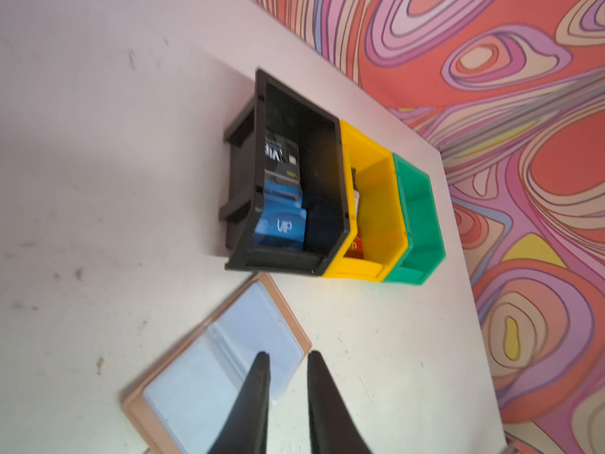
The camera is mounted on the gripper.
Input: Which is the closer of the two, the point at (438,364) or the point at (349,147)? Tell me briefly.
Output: Closer: the point at (349,147)
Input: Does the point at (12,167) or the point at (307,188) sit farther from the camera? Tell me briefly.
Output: The point at (307,188), it's more distant.
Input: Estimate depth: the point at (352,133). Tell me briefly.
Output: Its depth is about 13.1 inches.
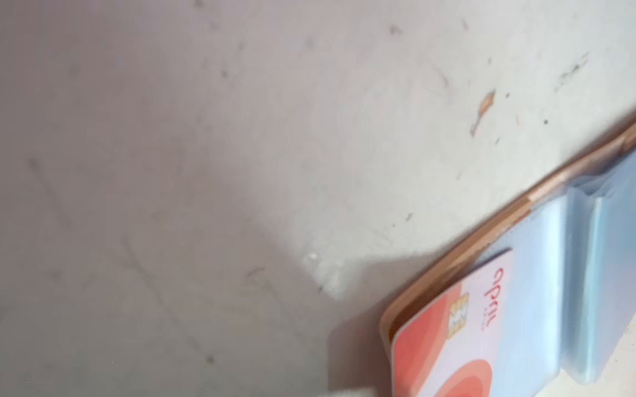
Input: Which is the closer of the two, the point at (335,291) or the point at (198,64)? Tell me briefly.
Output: Closer: the point at (198,64)
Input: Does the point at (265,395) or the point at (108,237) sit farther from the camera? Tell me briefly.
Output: The point at (265,395), it's more distant.
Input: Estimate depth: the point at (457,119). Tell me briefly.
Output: Its depth is about 3.1 inches.
